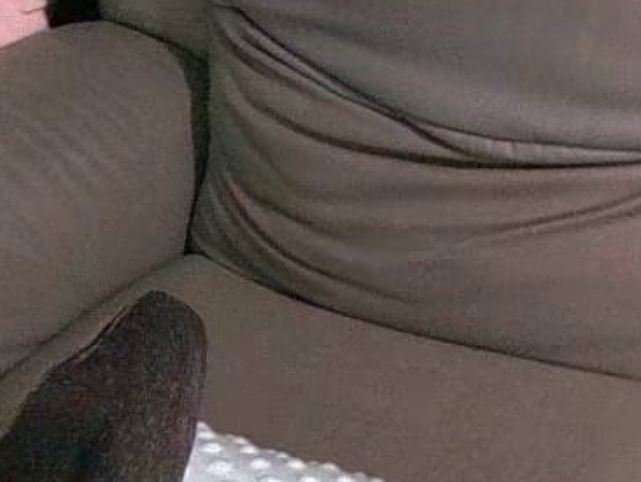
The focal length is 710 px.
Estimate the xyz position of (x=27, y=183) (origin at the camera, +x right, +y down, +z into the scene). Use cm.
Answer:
(-21.1, -4.1, 53.9)

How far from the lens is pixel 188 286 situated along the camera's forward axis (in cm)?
60.5

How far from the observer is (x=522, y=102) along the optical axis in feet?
1.53

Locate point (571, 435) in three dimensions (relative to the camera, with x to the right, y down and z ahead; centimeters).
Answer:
(16.9, 13.0, 45.6)

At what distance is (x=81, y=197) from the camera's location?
56.7 cm

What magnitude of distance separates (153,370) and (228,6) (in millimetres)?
534

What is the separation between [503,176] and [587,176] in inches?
2.22

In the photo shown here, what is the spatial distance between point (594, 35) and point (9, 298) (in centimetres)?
43.2

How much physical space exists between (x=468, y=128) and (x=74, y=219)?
0.995ft

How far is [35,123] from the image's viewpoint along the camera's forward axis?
571mm

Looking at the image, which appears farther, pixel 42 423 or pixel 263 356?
pixel 263 356

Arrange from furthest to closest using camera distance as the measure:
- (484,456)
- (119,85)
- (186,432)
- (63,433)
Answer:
(119,85) > (484,456) > (186,432) > (63,433)

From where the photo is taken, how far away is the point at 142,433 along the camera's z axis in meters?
0.08

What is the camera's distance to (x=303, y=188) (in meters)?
0.54

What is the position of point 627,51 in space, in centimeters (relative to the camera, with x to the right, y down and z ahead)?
(19.3, -11.8, 43.6)

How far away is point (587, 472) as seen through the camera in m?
0.43

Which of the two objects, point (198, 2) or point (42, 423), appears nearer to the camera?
point (42, 423)

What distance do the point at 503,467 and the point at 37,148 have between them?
408 mm

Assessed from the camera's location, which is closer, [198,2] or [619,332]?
[619,332]

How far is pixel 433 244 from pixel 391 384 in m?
0.10

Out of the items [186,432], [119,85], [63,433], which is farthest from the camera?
[119,85]

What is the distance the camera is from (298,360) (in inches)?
20.50

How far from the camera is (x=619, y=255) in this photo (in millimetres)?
479
